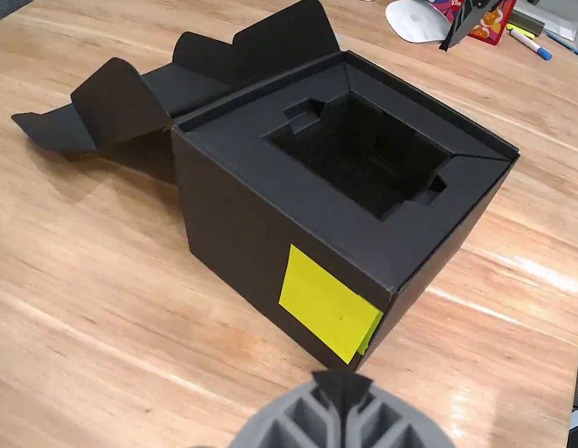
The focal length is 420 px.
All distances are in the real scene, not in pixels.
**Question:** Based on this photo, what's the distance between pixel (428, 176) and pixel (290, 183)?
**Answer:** 153 millimeters.

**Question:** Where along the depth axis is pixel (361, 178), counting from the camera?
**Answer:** 448 millimeters.

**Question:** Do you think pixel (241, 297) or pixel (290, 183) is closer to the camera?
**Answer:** Pixel (290, 183).

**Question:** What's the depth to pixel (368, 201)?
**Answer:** 418 millimeters.

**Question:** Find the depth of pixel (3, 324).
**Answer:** 369 millimeters.

